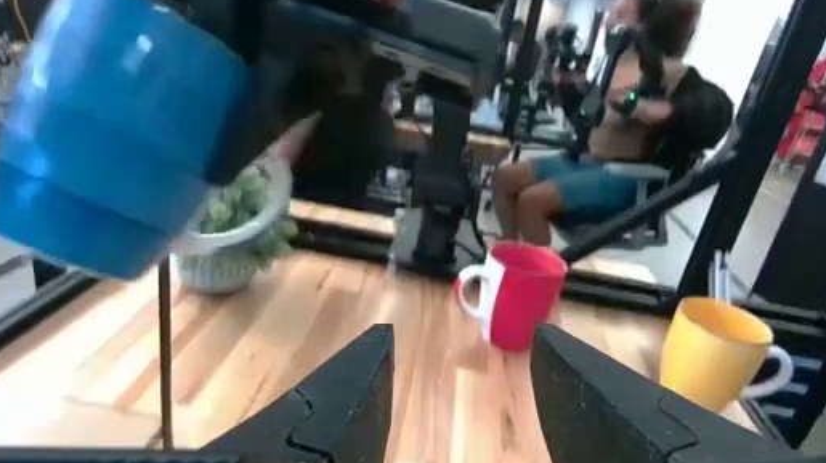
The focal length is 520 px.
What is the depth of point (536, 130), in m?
2.181
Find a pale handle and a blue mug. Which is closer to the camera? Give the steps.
Pale handle: at (773, 383), depth ≈ 52.8 cm
Blue mug: at (132, 93), depth ≈ 18.7 cm
Compare the depths: 18.7 < 52.8
Answer: blue mug
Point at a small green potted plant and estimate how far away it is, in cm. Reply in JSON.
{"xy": [217, 274], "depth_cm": 56.4}
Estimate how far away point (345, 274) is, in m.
0.696
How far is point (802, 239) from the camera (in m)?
2.714
